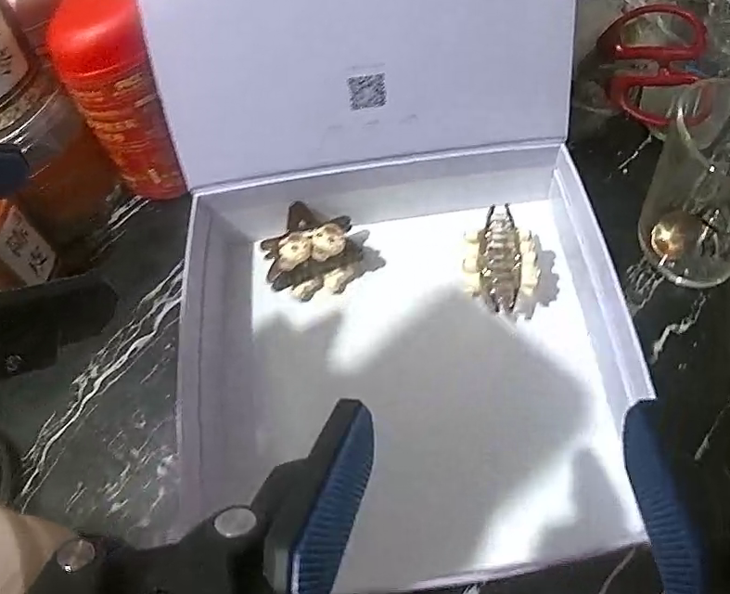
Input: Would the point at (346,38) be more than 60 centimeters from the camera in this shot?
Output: no
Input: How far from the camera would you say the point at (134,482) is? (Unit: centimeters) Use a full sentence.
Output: The point at (134,482) lies at roughly 31.5 centimeters from the camera.
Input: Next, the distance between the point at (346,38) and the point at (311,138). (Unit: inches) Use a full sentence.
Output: Measured in 3D, the distance from the point at (346,38) to the point at (311,138) is 2.4 inches.
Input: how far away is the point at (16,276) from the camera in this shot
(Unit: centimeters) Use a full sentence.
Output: Along the camera's viewing axis, the point at (16,276) is 34.1 centimeters out.
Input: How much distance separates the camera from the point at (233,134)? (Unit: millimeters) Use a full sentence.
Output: Measured from the camera, the point at (233,134) is 304 millimeters away.
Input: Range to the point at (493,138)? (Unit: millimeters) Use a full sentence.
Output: Relative to the camera, the point at (493,138) sits at a depth of 310 millimeters.
